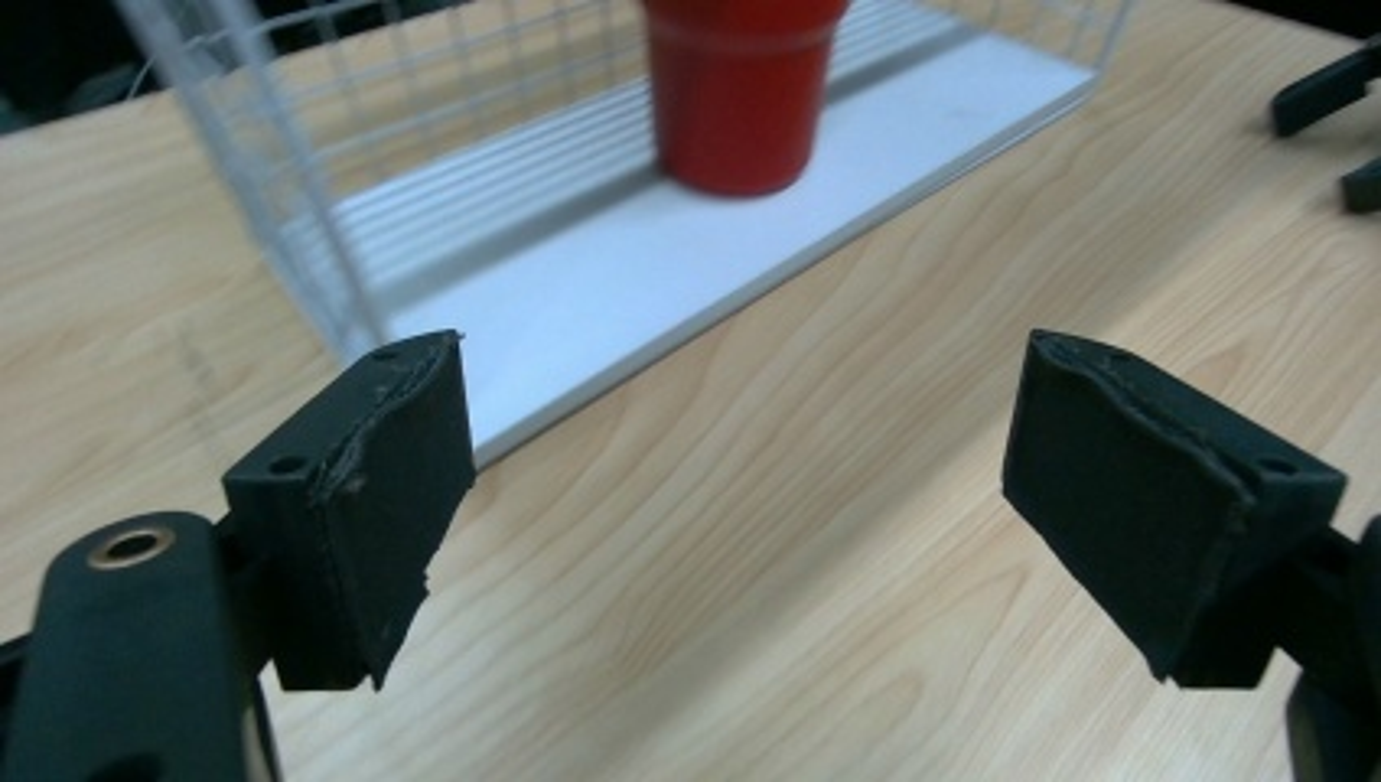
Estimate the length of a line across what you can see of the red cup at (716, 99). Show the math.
Actual span: about 6.9 cm
Edge pixels: (653, 99), (822, 99)
Apparent span = 822 - 653 = 169 px
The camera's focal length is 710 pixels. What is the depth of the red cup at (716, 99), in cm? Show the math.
Distance from the camera = focal length * actual span / apparent span = 710 * 6.9 / 169 = 29.0 cm
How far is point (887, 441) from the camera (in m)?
0.24
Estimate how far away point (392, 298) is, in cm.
27.3
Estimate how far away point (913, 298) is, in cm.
28.9
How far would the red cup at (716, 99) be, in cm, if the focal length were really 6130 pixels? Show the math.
Distance from the camera = focal length * actual span / apparent span = 6130 * 6.9 / 169 = 250.3 cm
